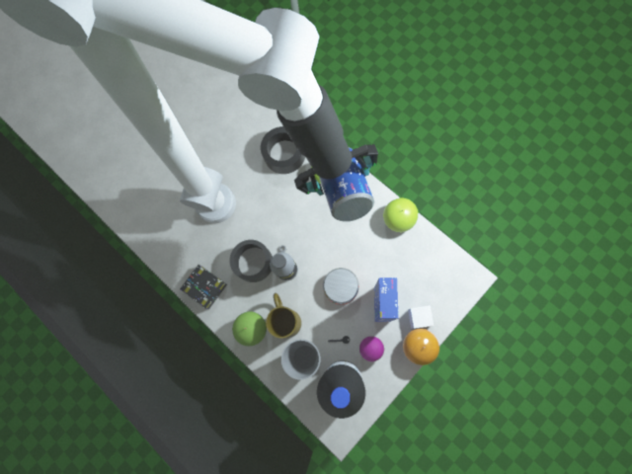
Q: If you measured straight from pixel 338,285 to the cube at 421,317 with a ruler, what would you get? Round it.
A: A straight line from pixel 338,285 to the cube at 421,317 would be 20 centimeters long.
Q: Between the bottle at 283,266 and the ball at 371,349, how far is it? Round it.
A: Measured point to point, the ball at 371,349 and the bottle at 283,266 are 27 centimeters apart.
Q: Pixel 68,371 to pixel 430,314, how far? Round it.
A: The Euclidean distance from pixel 68,371 to pixel 430,314 measures 150 centimeters.
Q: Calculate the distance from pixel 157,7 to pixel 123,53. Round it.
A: The vector from pixel 157,7 to pixel 123,53 has a length of 9 centimeters.
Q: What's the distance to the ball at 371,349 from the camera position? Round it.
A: The estimated depth of the ball at 371,349 from the camera is 97 centimeters.
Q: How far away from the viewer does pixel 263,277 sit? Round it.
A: The camera sees pixel 263,277 at a depth of 106 centimeters.
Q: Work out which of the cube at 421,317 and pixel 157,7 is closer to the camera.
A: The cube at 421,317 and pixel 157,7 differ in depth, and the closer of them is pixel 157,7.
